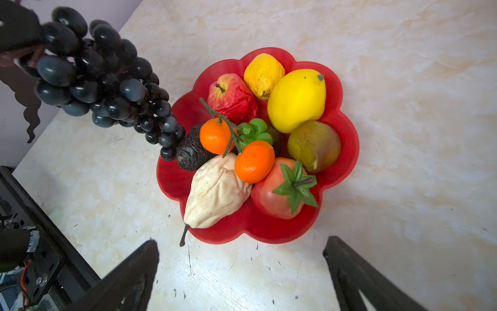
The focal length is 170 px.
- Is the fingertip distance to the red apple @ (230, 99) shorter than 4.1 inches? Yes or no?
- no
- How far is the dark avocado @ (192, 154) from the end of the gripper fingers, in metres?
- It's 0.142 metres.
